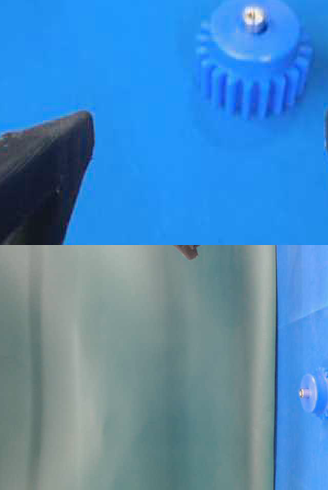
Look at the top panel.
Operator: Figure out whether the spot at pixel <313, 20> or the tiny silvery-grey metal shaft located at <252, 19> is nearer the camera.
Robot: tiny silvery-grey metal shaft located at <252, 19>
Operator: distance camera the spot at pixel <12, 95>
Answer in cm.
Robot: 41.0
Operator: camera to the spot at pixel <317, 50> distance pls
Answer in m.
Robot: 0.422
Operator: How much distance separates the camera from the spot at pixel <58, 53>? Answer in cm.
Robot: 42.7
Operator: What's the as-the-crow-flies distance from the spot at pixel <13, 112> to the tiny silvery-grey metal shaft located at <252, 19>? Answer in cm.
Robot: 14.2
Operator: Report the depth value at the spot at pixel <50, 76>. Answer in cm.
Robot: 41.7
